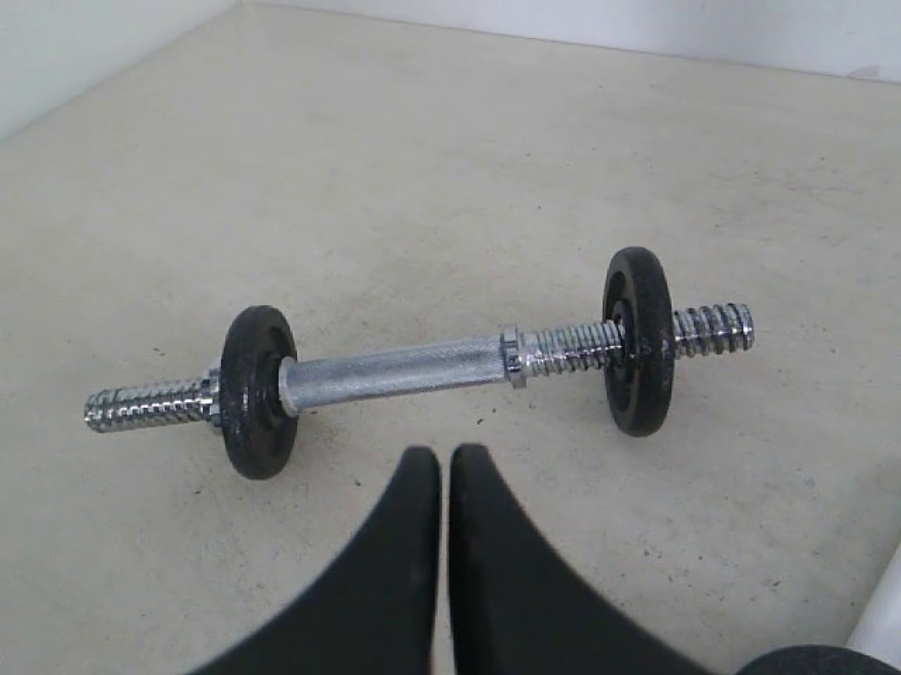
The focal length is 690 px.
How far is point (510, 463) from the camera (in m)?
0.37
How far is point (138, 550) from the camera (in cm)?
38.0
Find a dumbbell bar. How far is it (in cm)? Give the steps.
Pixel: (255, 393)
Edges: (90, 427), (752, 323)
Size in pixels = sqrt((752 - 90)^2 + (427 - 323)^2) = 670 px
Real size ≈ 34.6 cm
Depth = focal length * real size / size in pixels = 690 * 34.6 / 670 = 35.6 cm
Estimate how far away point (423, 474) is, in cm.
10.3
